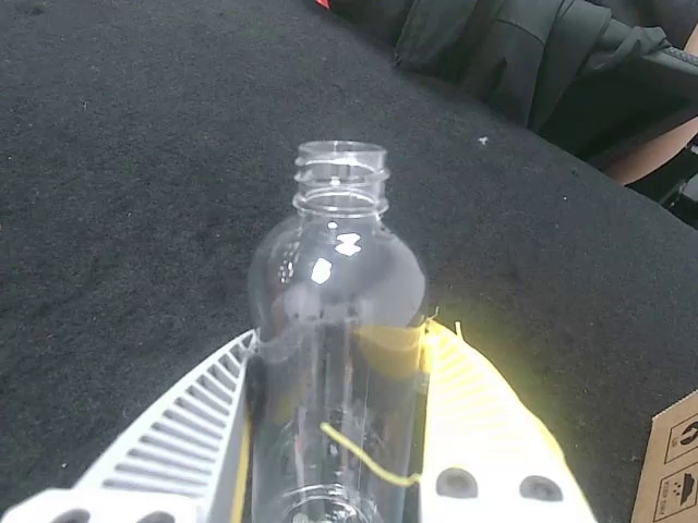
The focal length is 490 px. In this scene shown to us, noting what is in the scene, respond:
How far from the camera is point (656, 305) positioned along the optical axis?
302mm

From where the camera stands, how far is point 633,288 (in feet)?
1.007

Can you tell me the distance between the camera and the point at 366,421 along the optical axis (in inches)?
4.07

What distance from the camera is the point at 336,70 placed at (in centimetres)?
39.1

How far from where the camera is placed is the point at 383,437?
0.105m

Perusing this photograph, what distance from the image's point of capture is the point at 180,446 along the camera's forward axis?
88mm

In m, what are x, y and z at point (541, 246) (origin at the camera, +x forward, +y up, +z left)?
(0.310, 0.005, -0.127)

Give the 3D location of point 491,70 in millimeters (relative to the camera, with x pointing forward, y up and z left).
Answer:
(411, 153, -127)

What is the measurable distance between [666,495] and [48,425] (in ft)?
0.773

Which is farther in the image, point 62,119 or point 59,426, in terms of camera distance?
point 62,119

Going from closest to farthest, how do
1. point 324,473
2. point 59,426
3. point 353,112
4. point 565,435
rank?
1. point 324,473
2. point 59,426
3. point 565,435
4. point 353,112

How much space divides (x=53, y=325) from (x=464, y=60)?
361 millimetres

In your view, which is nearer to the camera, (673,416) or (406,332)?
(406,332)

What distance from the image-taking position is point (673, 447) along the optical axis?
213mm

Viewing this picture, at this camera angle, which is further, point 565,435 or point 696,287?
point 696,287

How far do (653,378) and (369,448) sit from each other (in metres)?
0.228

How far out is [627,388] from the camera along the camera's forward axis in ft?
0.835

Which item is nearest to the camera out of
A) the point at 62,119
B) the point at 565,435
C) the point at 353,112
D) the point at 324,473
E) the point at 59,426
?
the point at 324,473

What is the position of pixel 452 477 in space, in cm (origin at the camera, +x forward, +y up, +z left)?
(8.1, -3.6, -1.9)

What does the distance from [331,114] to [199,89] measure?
9.0cm

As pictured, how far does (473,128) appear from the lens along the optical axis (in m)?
0.389

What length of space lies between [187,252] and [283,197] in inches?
2.57

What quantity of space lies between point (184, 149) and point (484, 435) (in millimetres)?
246
